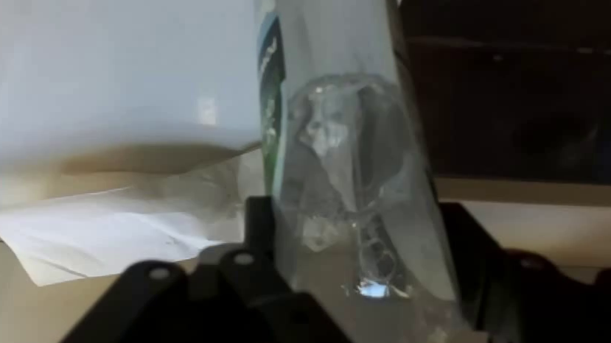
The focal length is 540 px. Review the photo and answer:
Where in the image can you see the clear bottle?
(331,16)

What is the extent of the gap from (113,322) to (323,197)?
0.071 meters

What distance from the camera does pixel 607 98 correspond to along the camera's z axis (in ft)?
1.826

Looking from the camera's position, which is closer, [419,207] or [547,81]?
[419,207]

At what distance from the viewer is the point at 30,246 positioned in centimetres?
36.2

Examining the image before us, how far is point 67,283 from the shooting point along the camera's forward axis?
0.421 meters

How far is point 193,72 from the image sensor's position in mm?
283

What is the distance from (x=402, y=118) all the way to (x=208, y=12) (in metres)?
0.130

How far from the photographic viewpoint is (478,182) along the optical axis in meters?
0.408

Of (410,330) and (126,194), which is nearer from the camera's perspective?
(410,330)

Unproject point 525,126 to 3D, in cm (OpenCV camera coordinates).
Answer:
(21.8, -4.5, 56.4)

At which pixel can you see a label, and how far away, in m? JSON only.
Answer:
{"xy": [271, 82], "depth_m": 0.174}

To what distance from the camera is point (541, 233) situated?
1.454ft

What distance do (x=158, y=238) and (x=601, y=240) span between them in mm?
345

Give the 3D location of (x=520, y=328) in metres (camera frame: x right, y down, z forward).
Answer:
(0.037, 0.027, 0.097)

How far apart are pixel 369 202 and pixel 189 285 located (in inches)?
2.18

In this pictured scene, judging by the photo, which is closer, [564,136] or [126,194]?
[126,194]

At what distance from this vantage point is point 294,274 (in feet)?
0.471

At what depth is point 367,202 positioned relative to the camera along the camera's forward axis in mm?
149
